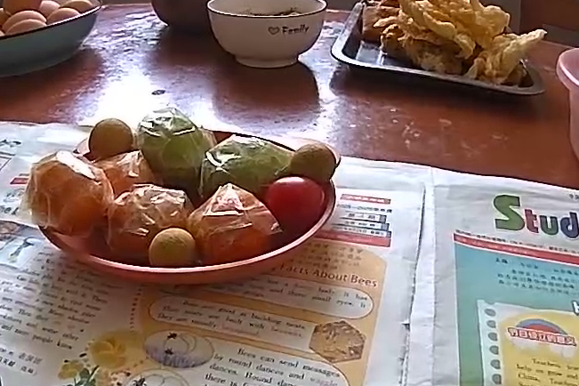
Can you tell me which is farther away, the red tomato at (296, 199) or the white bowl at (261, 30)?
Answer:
The white bowl is farther.
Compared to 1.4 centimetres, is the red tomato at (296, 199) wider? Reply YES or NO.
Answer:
YES
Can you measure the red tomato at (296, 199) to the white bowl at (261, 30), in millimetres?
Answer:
264 millimetres
